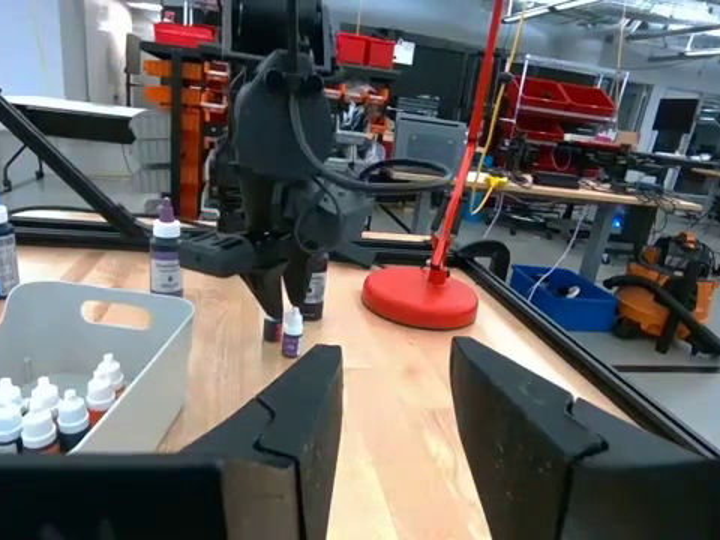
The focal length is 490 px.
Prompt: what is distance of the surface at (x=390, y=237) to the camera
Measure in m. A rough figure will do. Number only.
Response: 0.86

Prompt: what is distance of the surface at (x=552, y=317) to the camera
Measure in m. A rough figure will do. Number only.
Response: 2.71

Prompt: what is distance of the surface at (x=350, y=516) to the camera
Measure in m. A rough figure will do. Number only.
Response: 0.29

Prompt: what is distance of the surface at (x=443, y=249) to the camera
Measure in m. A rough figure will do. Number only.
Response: 0.60

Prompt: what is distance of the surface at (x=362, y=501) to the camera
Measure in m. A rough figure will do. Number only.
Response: 0.30

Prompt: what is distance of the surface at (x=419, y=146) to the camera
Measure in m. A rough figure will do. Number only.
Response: 2.34

